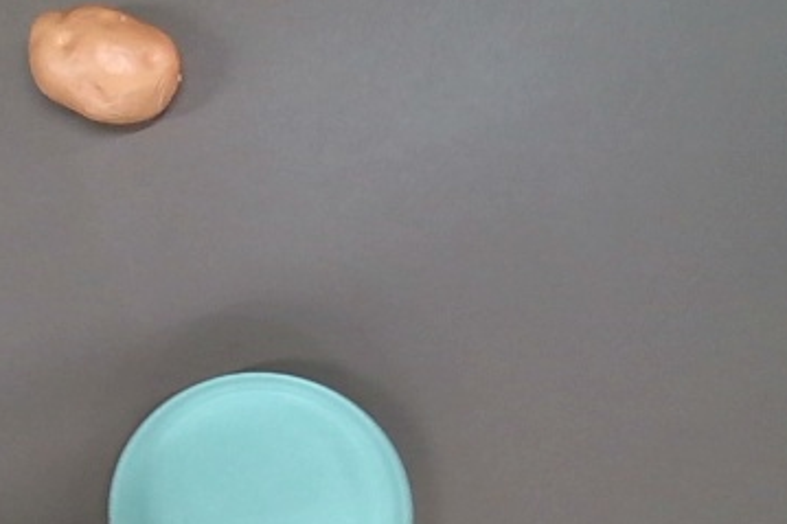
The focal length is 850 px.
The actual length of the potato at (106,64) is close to 9 centimetres.
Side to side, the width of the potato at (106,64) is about 6 centimetres.
